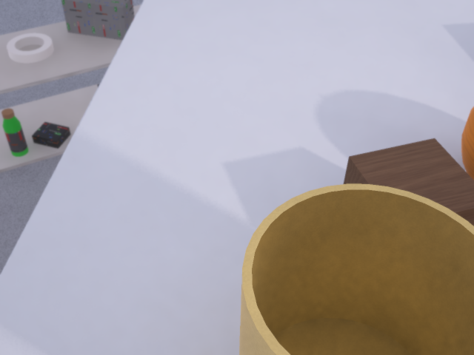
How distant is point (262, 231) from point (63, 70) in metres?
1.369

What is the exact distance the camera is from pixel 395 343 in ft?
0.818

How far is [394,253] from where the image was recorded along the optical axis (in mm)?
220

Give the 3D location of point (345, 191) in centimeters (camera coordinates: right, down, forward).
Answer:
(3.9, 0.5, 20.3)

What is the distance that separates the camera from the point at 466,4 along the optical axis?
505mm

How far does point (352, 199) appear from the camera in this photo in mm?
206

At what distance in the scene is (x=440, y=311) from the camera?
0.217 m

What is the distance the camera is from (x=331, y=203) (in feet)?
0.676

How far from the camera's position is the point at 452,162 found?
272mm

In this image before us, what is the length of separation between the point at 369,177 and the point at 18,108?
5.374ft

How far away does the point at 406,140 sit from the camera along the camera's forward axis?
36.1 cm

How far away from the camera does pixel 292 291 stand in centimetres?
23.5

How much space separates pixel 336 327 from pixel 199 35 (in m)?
0.282

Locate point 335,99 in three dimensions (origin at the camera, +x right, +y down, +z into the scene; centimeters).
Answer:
(6.8, -5.4, 39.3)

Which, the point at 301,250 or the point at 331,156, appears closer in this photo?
the point at 301,250

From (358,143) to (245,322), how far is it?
21.1cm

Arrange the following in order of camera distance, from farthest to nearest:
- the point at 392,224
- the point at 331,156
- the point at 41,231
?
the point at 331,156
the point at 41,231
the point at 392,224

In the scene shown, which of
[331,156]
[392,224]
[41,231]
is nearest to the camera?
[392,224]

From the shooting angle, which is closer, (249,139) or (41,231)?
(41,231)

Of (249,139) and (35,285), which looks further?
(249,139)

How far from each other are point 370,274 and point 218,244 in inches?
3.52

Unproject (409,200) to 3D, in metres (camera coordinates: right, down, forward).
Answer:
(0.061, 0.008, 0.201)

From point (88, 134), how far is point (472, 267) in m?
0.249
